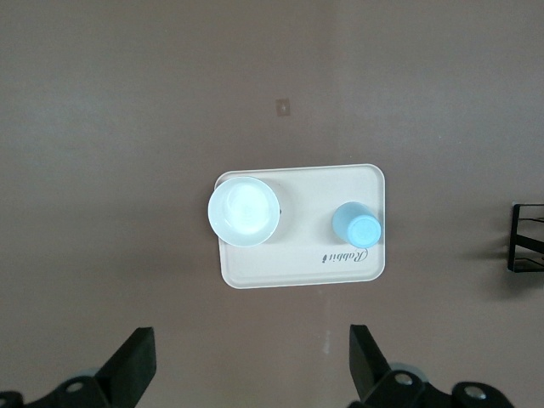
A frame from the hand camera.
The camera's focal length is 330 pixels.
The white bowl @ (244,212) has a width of 119 millimetres.
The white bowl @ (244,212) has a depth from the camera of 584 millimetres.
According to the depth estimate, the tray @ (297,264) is 618 millimetres from the camera.
